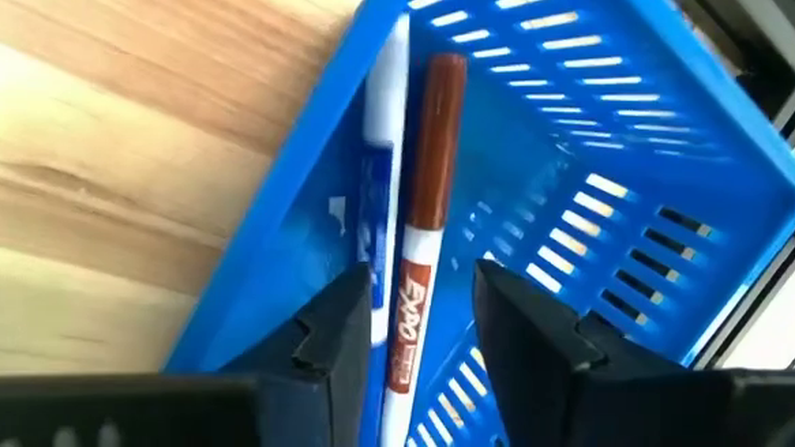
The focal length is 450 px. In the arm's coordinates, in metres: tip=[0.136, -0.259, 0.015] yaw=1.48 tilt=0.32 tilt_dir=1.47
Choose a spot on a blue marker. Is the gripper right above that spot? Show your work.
Blue marker: at (379, 216)
Going straight down, the gripper lands at: (409, 256)
Offset right in the image ≈ -0.008 m
Offset up in the image ≈ 0.013 m
Image right, in the arm's axes = (cos(yaw), sin(yaw)) = (cos(1.48), sin(1.48)) = (0.091, 0.996)
Image up, in the arm's axes = (-sin(yaw), cos(yaw)) = (-0.996, 0.091)
Move = offset right × image right + offset up × image up = -0.008 × (0.091, 0.996) + 0.013 × (-0.996, 0.091) = (-0.014, -0.007) m
New position = tip + move = (0.136, -0.259) + (-0.014, -0.007) = (0.122, -0.266) m
Distance to move = √((-0.014)² + (-0.007)²) = 0.016 m
Lined up (within 0.02 m)? 0.016 < 0.02, so yes
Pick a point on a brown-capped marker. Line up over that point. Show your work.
Brown-capped marker: at (420, 296)
Going straight down, the gripper lands at: (409, 256)
Offset right in the image ≈ 0.004 m
Offset up in the image ≈ -0.013 m
Image right, in the arm's axes = (cos(yaw), sin(yaw)) = (cos(1.48), sin(1.48)) = (0.091, 0.996)
Image up, in the arm's axes = (-sin(yaw), cos(yaw)) = (-0.996, 0.091)
Move = offset right × image right + offset up × image up = 0.004 × (0.091, 0.996) + (-0.013) × (-0.996, 0.091) = (0.013, 0.003) m
New position = tip + move = (0.136, -0.259) + (0.013, 0.003) = (0.149, -0.256) m
Distance to move = √(0.013² + 0.003²) = 0.013 m
Already lined up (within 0.02 m)? 0.013 < 0.02, so yes
